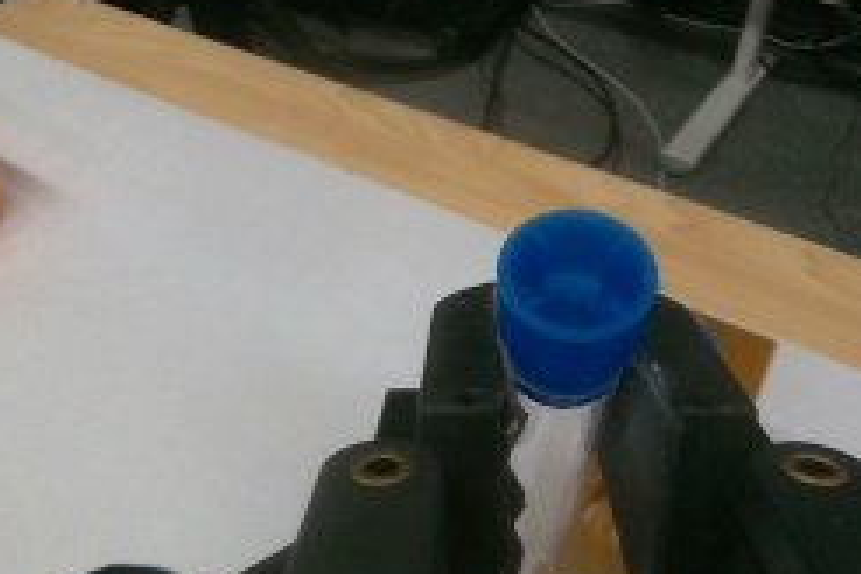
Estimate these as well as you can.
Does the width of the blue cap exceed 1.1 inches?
No.
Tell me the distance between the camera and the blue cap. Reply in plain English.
Its depth is about 3.3 inches.
